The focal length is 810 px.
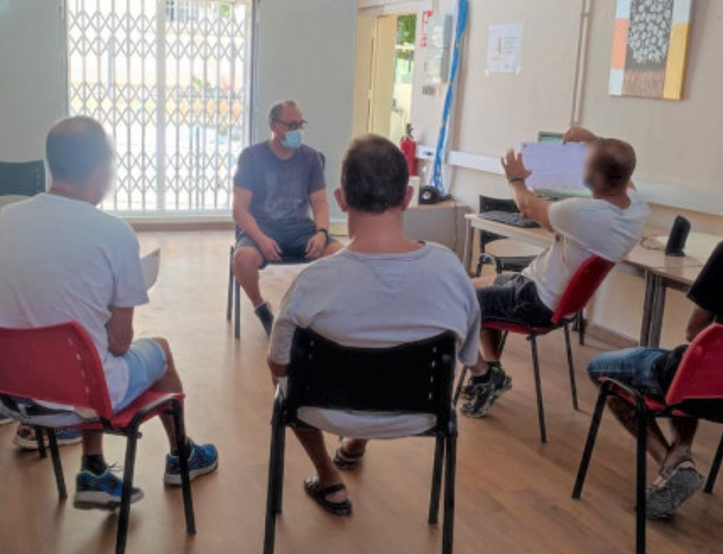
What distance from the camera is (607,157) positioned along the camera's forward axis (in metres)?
2.84

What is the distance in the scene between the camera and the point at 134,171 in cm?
731

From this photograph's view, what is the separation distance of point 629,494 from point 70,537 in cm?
178

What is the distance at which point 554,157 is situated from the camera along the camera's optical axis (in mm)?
4091

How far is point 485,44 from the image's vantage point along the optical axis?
5656 mm

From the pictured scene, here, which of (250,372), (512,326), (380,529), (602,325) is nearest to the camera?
(380,529)

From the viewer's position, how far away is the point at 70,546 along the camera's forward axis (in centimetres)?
226

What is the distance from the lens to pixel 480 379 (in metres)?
3.40

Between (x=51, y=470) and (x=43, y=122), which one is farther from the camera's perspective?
(x=43, y=122)

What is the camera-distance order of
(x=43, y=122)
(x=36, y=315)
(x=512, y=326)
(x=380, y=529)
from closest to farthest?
(x=36, y=315) → (x=380, y=529) → (x=512, y=326) → (x=43, y=122)

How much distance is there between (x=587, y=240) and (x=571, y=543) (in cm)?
103

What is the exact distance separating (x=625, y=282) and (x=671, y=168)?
26.9 inches

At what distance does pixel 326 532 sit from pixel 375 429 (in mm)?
503

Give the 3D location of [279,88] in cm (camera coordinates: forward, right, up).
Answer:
(704, -71, 164)

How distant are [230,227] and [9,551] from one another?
537 cm

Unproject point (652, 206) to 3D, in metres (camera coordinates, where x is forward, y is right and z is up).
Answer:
(4.26, 1.51, 0.37)

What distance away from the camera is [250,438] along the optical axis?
3.04 m

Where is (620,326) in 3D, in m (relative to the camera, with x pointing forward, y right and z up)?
(4.52, 1.43, -0.27)

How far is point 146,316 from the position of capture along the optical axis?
450 cm

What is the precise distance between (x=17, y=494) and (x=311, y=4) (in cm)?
540

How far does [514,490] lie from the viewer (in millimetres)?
2743

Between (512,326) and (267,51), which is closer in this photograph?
(512,326)

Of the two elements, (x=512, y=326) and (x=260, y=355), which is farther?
(x=260, y=355)
